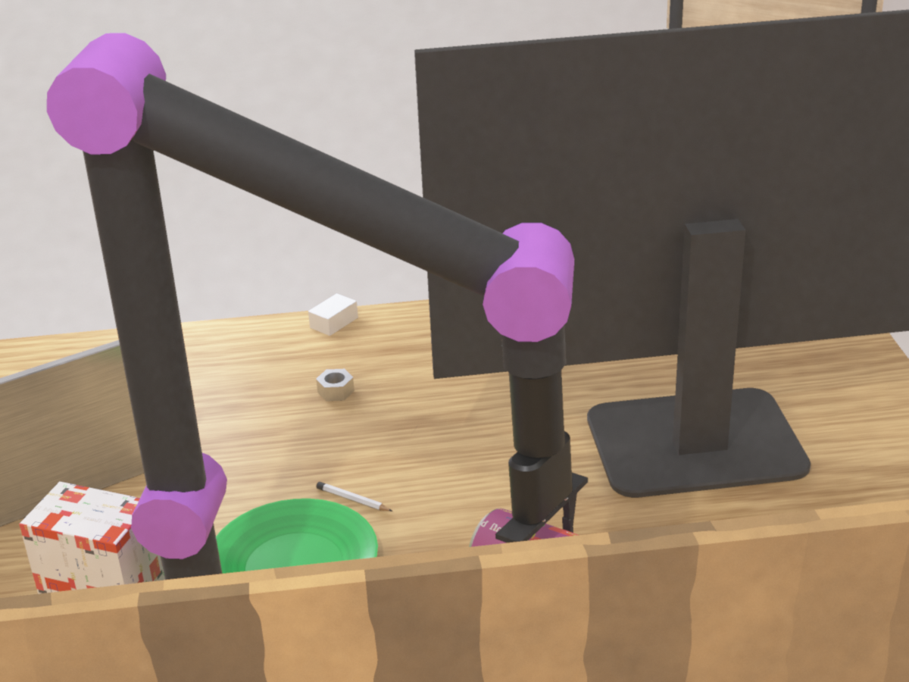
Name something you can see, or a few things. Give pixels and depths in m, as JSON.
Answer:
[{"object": "monitor", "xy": [683, 214], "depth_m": 1.352}, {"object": "block", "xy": [332, 314], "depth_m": 1.732}]

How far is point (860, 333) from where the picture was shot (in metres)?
1.455

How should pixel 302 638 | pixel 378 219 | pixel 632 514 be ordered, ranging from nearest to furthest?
pixel 302 638
pixel 378 219
pixel 632 514

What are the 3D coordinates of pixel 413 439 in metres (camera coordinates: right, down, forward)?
(-0.047, 0.112, 1.539)

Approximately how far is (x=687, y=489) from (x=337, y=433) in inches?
15.88

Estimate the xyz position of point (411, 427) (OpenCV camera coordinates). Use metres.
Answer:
(-0.049, 0.099, 1.560)

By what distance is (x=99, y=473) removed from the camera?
146.4 cm

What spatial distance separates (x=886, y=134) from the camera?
1.333 meters

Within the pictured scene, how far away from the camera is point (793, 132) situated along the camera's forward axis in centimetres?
132.0

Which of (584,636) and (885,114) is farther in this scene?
(885,114)

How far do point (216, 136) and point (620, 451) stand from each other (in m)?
0.697

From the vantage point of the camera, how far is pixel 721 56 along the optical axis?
126.9 cm

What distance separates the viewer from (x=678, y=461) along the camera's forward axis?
4.819ft

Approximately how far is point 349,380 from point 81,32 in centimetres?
348.2

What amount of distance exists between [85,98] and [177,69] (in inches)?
140.10

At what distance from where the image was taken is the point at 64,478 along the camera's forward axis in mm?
1440

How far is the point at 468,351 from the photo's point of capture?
1.406 metres

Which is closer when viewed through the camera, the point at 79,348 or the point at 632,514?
the point at 632,514
